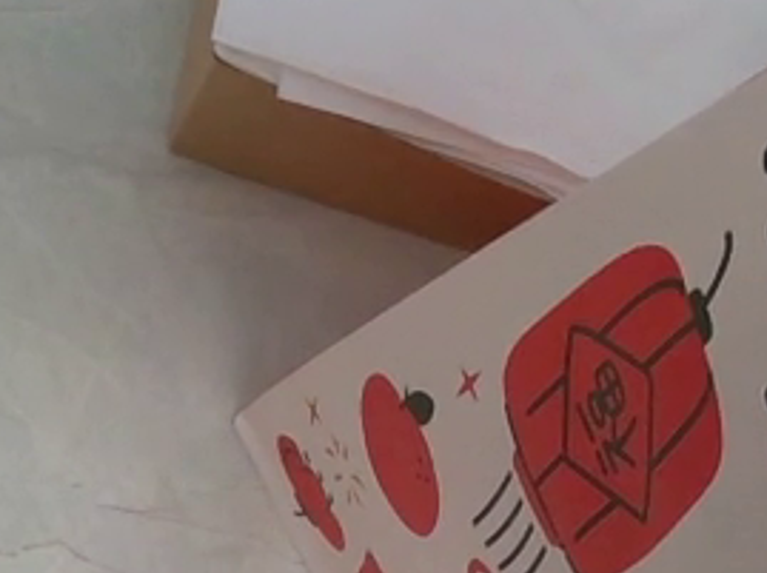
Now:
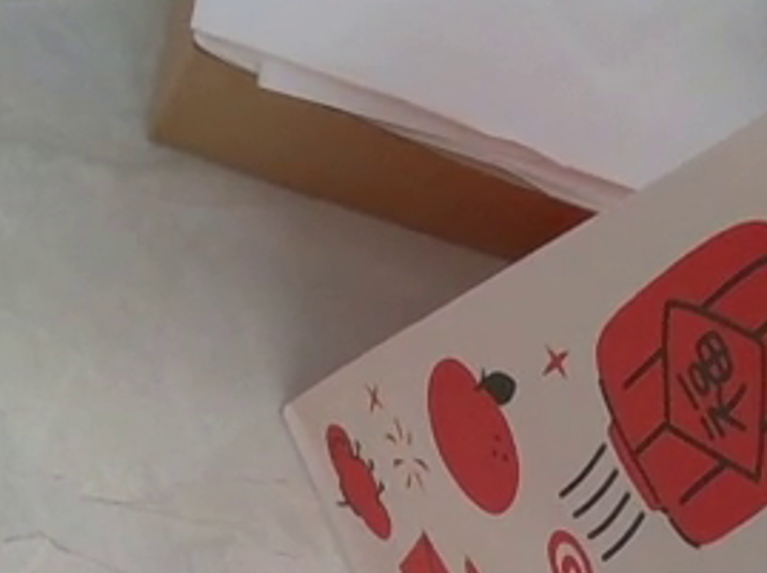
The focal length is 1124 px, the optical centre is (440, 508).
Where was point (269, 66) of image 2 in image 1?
[289, 78]
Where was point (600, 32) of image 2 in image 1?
[618, 44]
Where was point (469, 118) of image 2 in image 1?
[487, 130]
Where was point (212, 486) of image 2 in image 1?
[229, 495]
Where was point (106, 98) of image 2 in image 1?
[127, 109]
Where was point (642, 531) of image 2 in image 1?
moved
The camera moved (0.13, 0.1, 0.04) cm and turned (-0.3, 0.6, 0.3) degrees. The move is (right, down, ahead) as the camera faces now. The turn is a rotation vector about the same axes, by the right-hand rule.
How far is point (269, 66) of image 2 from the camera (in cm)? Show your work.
Match in image 1: (289, 78)
Lens distortion: small
With the camera's turn undone = (289, 78) rotated by (0.3, -0.6, -0.3) degrees = (274, 71)
Parallax in x = 274 - 269 = 5 px, too small to triangulate
Depth ≈ 30.2 cm
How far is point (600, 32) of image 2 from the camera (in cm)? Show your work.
Match in image 1: (618, 44)
Lens distortion: small
With the camera's turn undone = (618, 44) rotated by (0.3, -0.6, -0.3) degrees = (604, 37)
Parallax in y = 37 - 32 = 5 px, too small to triangulate
Depth ≈ 35.5 cm
